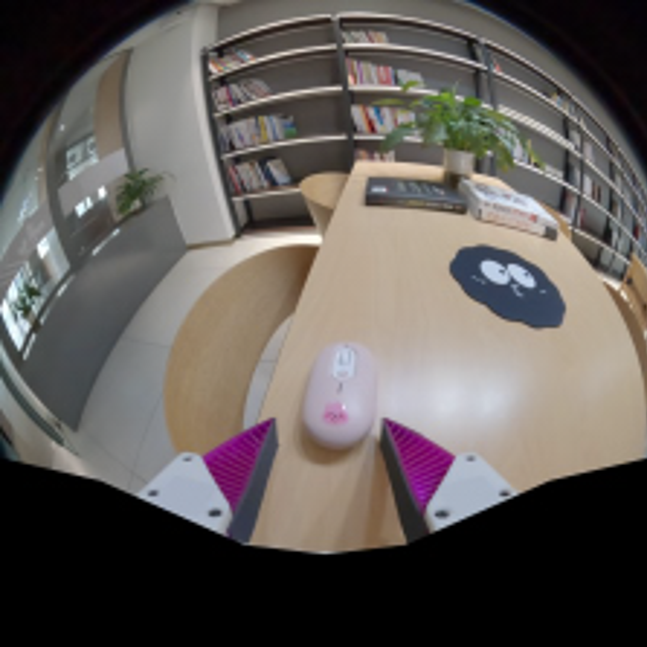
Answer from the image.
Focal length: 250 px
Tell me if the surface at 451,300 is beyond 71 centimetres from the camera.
Nope.

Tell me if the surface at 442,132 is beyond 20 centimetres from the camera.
Yep.

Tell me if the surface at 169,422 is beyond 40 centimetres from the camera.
Nope.

